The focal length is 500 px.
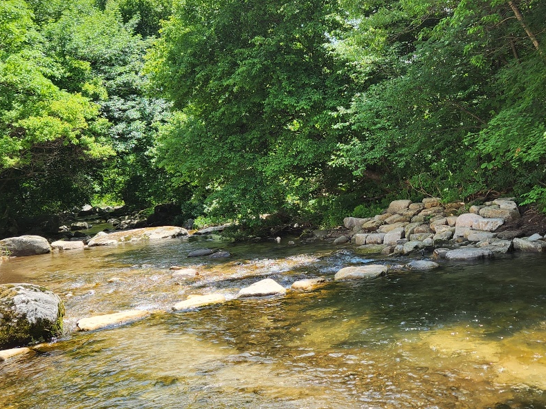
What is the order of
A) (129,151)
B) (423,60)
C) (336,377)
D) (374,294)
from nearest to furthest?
(336,377) → (374,294) → (423,60) → (129,151)

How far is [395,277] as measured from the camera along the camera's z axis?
33.0ft

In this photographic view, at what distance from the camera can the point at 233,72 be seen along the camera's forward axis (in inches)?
744

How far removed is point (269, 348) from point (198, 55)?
15561 mm

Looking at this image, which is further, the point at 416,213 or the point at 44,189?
the point at 44,189

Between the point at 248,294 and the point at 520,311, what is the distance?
499 centimetres

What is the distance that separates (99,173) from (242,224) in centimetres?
1287

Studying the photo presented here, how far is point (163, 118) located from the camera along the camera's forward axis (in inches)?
1177

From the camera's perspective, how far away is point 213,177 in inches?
832

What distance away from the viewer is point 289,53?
19055mm

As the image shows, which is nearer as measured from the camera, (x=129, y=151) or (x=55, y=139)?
(x=55, y=139)

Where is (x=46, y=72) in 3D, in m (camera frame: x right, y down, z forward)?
(-10.31, -6.17, 26.82)

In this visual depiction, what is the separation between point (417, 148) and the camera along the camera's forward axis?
50.7 ft

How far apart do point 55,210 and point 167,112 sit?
8417mm

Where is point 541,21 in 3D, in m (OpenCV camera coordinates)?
(6.73, -4.64, 11.71)

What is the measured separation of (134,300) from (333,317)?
4.34 metres

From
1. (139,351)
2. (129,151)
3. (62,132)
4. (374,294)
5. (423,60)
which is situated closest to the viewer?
(139,351)

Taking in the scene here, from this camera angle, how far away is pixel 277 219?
815 inches

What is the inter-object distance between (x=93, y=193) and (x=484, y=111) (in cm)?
2323

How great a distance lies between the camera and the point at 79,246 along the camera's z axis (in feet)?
74.1

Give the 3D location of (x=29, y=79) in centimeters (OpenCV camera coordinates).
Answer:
(-957, -503, 2325)

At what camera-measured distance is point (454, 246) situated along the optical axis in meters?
12.2

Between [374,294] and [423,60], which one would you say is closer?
[374,294]
